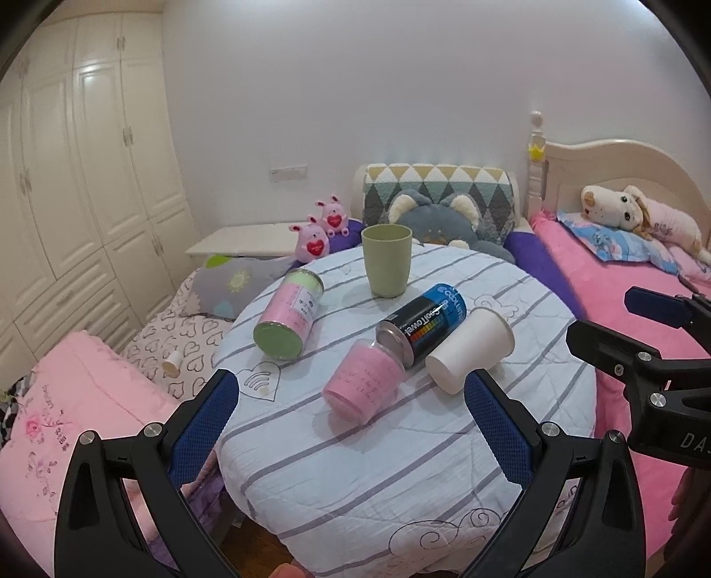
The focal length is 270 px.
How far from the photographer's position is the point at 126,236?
1322mm

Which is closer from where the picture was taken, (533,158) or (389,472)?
(389,472)

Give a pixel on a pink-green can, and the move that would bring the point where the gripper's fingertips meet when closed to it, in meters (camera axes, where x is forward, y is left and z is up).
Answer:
(288, 319), offset (0.197, 0.075, 0.002)

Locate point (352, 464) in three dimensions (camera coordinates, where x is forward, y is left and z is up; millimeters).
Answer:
(221, -2, -161)

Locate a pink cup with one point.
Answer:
(365, 386)

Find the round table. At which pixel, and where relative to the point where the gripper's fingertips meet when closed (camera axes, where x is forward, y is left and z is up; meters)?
[400,467], offset (0.082, -0.047, -0.126)

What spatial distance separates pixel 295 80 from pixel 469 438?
5.185 ft

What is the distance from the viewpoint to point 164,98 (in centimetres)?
129.0

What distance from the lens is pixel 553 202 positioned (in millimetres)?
1014

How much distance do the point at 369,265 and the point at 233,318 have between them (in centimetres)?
91.3

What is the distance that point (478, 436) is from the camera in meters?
0.22

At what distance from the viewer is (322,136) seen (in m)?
1.26

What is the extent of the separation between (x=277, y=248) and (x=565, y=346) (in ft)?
4.10

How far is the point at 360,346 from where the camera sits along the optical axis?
28.0 centimetres

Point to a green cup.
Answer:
(385, 260)

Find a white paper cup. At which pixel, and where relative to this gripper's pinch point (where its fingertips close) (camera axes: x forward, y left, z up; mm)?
(470,350), offset (130, -125, -25)

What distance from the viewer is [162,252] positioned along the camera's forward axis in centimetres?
163.2

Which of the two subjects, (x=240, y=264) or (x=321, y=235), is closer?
(x=321, y=235)

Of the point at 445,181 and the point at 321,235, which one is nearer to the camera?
the point at 321,235

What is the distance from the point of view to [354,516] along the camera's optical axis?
17.5 centimetres

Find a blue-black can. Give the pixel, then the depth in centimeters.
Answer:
(421, 326), 30.1 centimeters

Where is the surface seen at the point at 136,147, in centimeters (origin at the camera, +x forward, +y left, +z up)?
(122.5, 144.0, 97.7)

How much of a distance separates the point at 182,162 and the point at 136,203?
0.47 m
